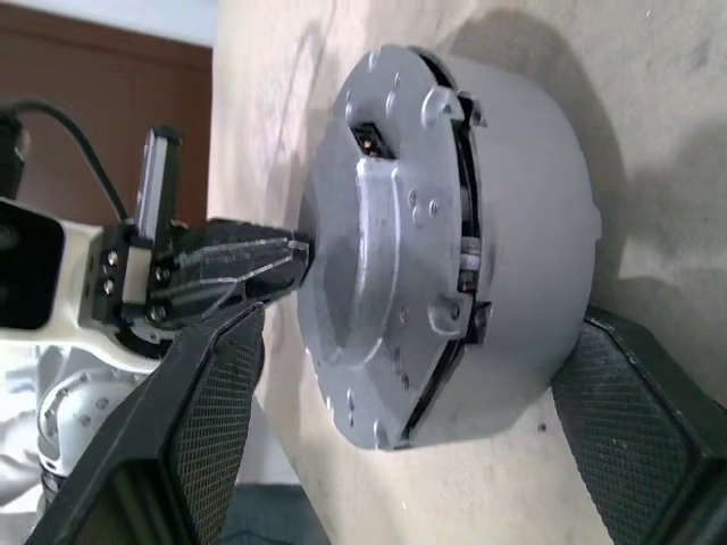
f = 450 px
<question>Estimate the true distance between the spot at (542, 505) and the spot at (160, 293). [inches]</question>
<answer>5.5</answer>
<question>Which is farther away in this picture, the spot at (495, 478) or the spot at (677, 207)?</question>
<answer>spot at (495, 478)</answer>
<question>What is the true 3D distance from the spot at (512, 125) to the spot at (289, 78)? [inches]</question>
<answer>9.6</answer>
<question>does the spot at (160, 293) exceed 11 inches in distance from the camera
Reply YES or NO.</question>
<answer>NO</answer>
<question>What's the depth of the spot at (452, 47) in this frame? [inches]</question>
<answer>5.5</answer>
